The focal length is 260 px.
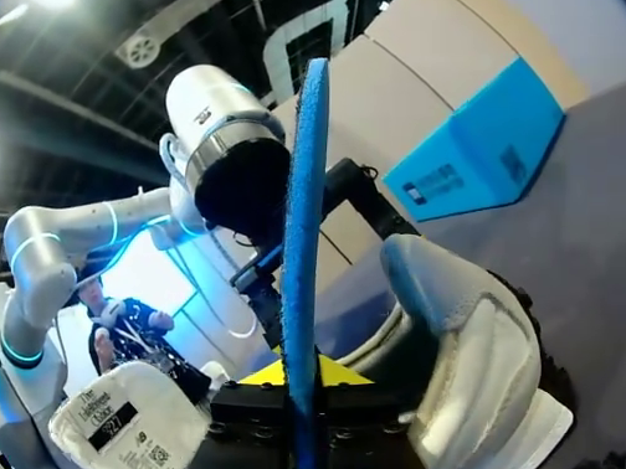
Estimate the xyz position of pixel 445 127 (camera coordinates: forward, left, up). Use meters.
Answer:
(0.302, -0.178, 0.150)

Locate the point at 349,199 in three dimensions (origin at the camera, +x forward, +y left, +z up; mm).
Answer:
(178, -25, 25)

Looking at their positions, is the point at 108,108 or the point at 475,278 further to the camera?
the point at 108,108

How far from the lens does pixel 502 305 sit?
79 mm

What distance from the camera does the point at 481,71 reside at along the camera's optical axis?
1.36 m

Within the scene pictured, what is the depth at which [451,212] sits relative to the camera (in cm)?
44.6

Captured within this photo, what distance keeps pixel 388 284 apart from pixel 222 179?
1.203 feet

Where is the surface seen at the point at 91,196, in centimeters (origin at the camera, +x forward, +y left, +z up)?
(371.8, 430.1, 88.8)

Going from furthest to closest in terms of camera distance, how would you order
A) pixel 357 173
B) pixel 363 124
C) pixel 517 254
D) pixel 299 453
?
pixel 363 124
pixel 517 254
pixel 357 173
pixel 299 453

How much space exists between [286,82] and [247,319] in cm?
519.8

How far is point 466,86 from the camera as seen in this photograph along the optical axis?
148.3cm

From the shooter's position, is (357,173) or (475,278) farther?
(357,173)

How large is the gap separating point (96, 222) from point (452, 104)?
2.17 metres

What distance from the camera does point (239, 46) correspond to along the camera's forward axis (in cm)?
381.7

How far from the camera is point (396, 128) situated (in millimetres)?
1792

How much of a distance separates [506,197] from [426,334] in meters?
0.30

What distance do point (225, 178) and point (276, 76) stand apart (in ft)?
19.39

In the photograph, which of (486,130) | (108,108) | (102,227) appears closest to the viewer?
(486,130)

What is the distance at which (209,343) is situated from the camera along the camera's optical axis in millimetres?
1628

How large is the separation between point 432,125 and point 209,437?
82.99 inches

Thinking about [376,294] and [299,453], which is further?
[376,294]

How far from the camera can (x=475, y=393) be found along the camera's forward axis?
2.56 inches

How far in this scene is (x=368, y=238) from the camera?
1828 millimetres
